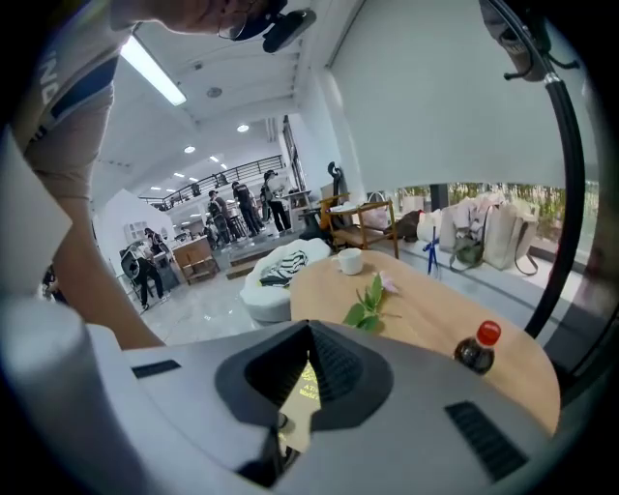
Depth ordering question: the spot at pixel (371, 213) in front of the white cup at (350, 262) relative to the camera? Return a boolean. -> False
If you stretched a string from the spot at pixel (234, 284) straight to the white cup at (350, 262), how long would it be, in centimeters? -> 193 cm
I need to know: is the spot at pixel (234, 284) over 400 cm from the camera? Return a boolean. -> False
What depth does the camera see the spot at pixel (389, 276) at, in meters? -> 0.51 m
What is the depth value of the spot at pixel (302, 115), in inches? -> 87 in
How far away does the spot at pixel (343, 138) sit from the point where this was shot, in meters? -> 1.47 m
